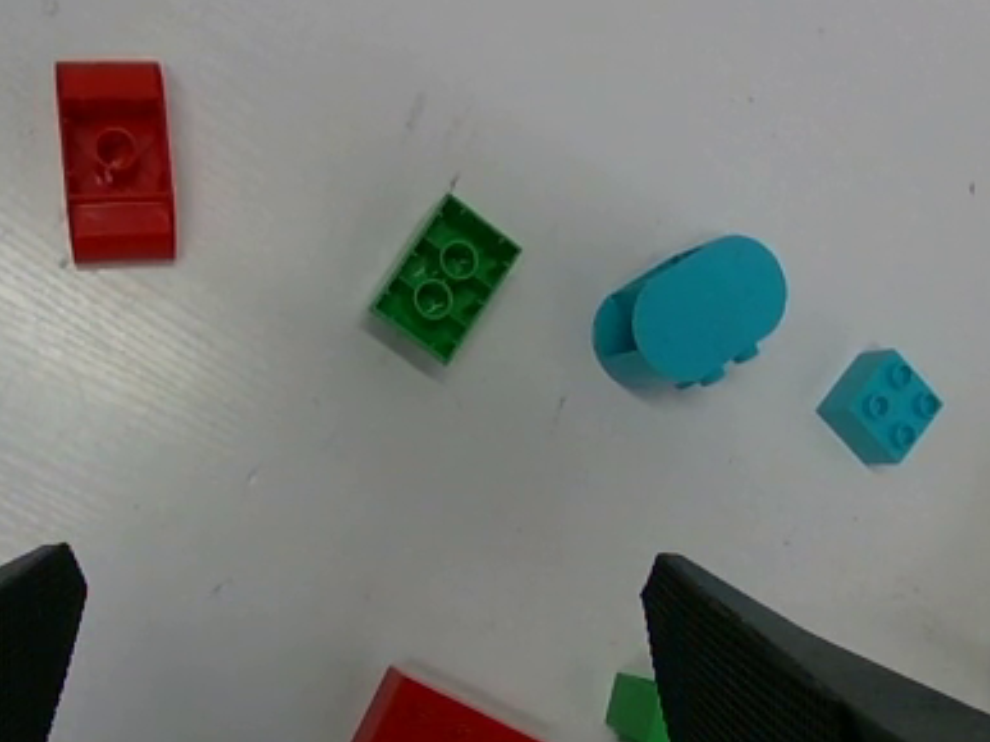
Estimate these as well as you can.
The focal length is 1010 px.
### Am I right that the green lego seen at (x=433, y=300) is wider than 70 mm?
no

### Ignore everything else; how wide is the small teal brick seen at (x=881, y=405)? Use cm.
3.6 cm

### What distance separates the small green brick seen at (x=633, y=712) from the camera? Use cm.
34.4 cm

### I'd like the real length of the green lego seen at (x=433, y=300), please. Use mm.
46 mm

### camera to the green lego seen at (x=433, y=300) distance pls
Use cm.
33.3 cm

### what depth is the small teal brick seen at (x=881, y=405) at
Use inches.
14.5 in

